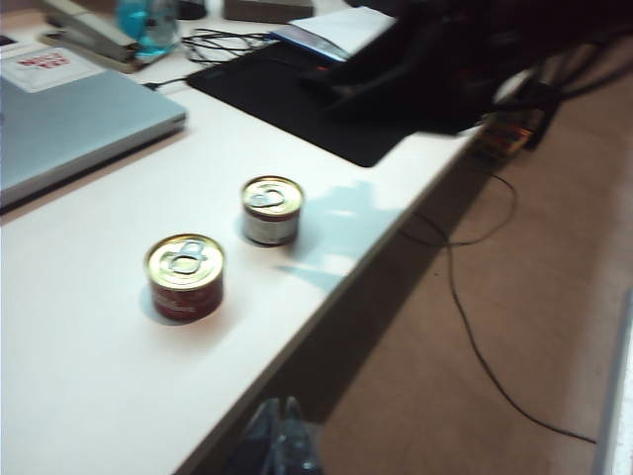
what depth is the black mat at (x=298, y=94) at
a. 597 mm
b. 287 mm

a. 597 mm

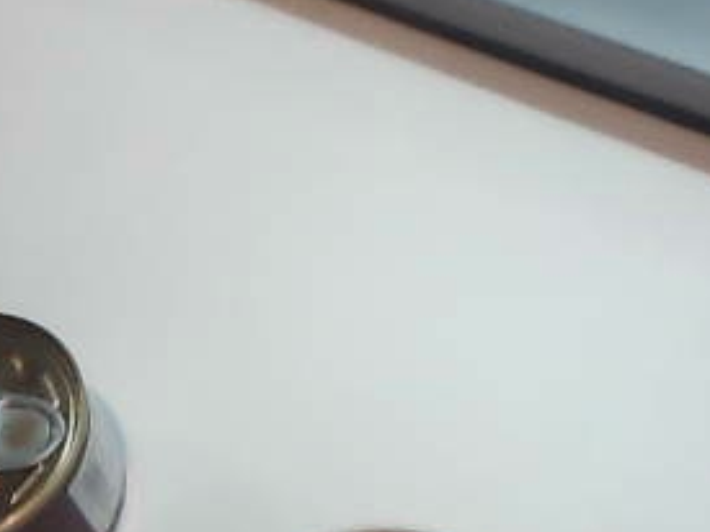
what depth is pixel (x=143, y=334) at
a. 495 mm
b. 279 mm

b. 279 mm

